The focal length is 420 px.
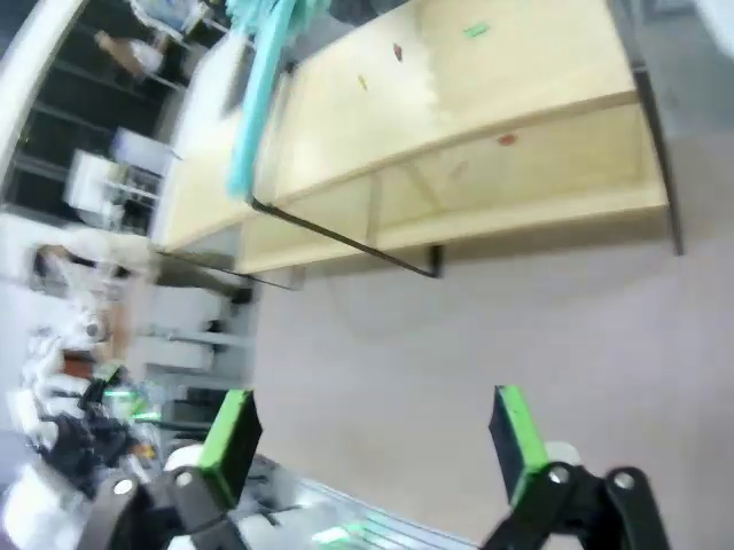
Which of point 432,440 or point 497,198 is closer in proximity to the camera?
point 497,198

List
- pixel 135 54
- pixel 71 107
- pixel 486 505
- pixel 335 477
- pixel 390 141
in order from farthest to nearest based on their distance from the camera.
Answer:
pixel 71 107, pixel 135 54, pixel 335 477, pixel 486 505, pixel 390 141

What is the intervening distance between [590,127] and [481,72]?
0.187 metres

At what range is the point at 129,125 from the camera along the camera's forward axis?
16.482 ft

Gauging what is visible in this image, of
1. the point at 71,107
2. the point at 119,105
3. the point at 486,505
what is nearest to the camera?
the point at 486,505

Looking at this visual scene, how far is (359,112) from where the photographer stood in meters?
0.373

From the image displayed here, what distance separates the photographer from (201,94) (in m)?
2.047

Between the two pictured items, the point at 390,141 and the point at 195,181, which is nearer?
the point at 390,141

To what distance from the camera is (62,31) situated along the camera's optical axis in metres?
3.936

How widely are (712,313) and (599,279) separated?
0.550ft

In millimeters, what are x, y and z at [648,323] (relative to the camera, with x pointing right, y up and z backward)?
(357, -51, -439)

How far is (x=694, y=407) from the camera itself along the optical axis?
1.220 feet

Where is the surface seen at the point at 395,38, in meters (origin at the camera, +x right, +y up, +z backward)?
(0.028, 0.242, -0.361)

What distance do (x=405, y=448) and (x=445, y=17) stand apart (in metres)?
0.635

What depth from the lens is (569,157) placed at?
0.396 m

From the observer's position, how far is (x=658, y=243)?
0.444m

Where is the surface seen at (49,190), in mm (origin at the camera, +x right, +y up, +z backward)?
(-4300, 1254, -4366)

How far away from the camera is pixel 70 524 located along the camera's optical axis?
0.407 meters

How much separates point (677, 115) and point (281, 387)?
964 millimetres

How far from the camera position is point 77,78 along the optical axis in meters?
4.370

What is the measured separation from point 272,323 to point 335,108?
0.723 metres

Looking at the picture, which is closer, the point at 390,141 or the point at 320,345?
the point at 390,141

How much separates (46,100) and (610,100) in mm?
6500
